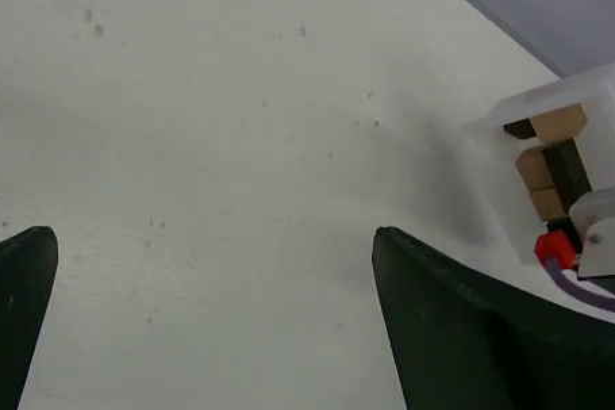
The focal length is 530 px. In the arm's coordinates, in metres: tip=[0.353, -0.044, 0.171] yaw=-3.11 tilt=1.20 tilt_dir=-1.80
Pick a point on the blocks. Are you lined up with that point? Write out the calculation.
Blocks: at (549, 168)
Where the gripper would land if lowered vertically: (41, 293)
Error right in the image ~ 0.313 m
Error up in the image ~ 0.093 m
Image right, in the arm's axes = (cos(yaw), sin(yaw)) = (cos(-3.11), sin(-3.11)) = (-1.000, -0.032)
Image up, in the arm's axes = (-sin(yaw), cos(yaw)) = (0.032, -1.000)
Move = error right * image right + error up * image up = 0.313 * (-1.000, -0.032) + 0.093 * (0.032, -1.000) = (-0.310, -0.103) m
New position = tip + move = (0.353, -0.044) + (-0.310, -0.103) = (0.043, -0.147) m
Length of the move = sqrt((-0.310)**2 + (-0.103)**2) = 0.327 m
Lined up (within 0.02 m)? 0.327 >= 0.02, so no
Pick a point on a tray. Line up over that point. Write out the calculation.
Tray: at (608, 104)
Where the gripper would land if lowered vertically: (41, 293)
Error right in the image ~ 0.304 m
Error up in the image ~ 0.124 m
Image right, in the arm's axes = (cos(yaw), sin(yaw)) = (cos(-3.11), sin(-3.11)) = (-1.000, -0.032)
Image up, in the arm's axes = (-sin(yaw), cos(yaw)) = (0.032, -1.000)
Move = error right * image right + error up * image up = 0.304 * (-1.000, -0.032) + 0.124 * (0.032, -1.000) = (-0.300, -0.134) m
New position = tip + move = (0.353, -0.044) + (-0.300, -0.134) = (0.053, -0.178) m
Length of the move = sqrt((-0.300)**2 + (-0.134)**2) = 0.329 m
Lined up before moving (within 0.02 m)? 0.329 >= 0.02, so no
